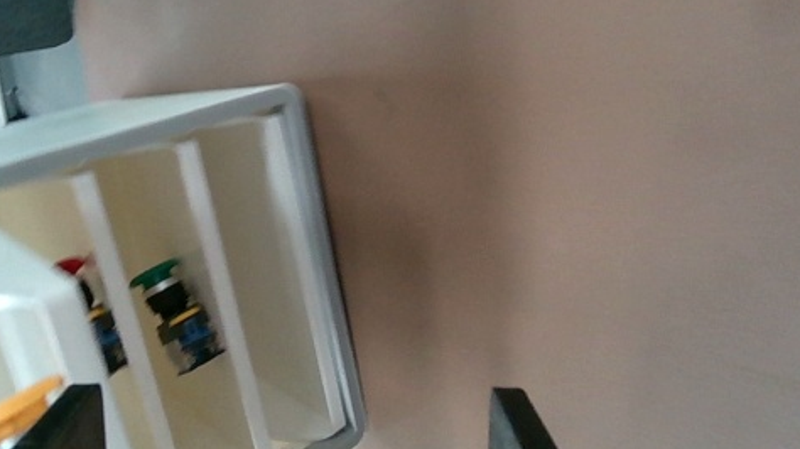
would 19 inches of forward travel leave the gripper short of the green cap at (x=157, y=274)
no
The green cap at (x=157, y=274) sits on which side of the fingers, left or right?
left
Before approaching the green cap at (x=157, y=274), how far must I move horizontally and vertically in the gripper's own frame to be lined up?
4.7 inches to the left; 1.4 inches down
